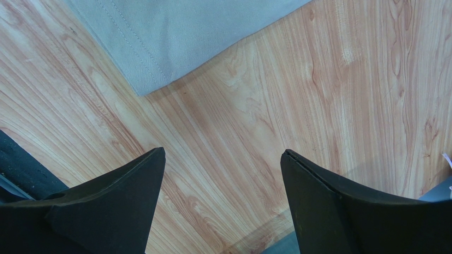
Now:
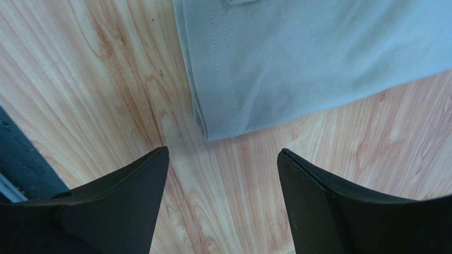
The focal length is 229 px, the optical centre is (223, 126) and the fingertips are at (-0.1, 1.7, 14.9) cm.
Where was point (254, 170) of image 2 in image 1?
[205, 114]
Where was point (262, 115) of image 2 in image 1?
[180, 59]
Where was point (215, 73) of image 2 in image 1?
[117, 30]
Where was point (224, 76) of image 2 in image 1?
[125, 30]
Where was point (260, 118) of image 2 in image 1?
[180, 63]
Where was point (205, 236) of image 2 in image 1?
[186, 195]
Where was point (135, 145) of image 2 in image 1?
[77, 104]
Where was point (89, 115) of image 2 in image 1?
[24, 81]
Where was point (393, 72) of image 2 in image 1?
out of view
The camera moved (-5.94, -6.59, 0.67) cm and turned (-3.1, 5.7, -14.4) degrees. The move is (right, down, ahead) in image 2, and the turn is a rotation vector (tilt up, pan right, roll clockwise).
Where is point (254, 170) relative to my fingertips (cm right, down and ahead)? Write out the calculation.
In image 1: (205, 114)
Lens distortion: small
With the camera's turn undone = (205, 114) rotated by (3.1, -5.7, 14.4) degrees = (187, 94)
Shift in y = 94 − 170 = -76 px
Pixels from centre = 94 − 126 = -32 px
Depth = (focal length × move down − pixels from centre × move ahead) / shift = (229 × (-6.59) − (-32) × 0.67) / (-76) = (-1509.11 − (-21.44)) / (-76) = -1487.67 / (-76) = 19.6 cm
Right of the camera = (x − centre x) × depth / focal length = (254 − 223) × 19.6 / 229 = 2.7 cm
Down from the camera = (y − centre y) × depth / focal length = (170 − 126) × 19.6 / 229 = 3.8 cm
From the fingertips = (right, down, depth) − fingertips = (2.7, 3.8, 19.6) − (-0.1, 1.7, 14.9) = (2.8, 2.1, 4.7) cm
Between the fingers? no
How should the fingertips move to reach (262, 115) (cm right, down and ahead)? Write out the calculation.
In image 1: (180, 59)
Lens distortion: small
With the camera's turn undone = (180, 59) rotated by (3.1, -5.7, 14.4) degrees = (176, 32)
Shift in x = 176 − 262 = -86 px
Pixels from centre = 176 − 223 = -47 px
Depth = (focal length × move right − pixels from centre × move ahead) / shift = (229 × (-5.94) − (-47) × 0.67) / (-86) = (-1360.26 − (-31.49)) / (-86) = -1328.77 / (-86) = 15.5 cm
Right of the camera = (x − centre x) × depth / focal length = (262 − 223) × 15.5 / 229 = 2.6 cm
Down from the camera = (y − centre y) × depth / focal length = (115 − 126) × 15.5 / 229 = -0.7 cm
From the fingertips = (right, down, depth) − fingertips = (2.6, -0.7, 15.5) − (-0.1, 1.7, 14.9) = (2.7, -2.4, 0.6) cm
Between the fingers? no
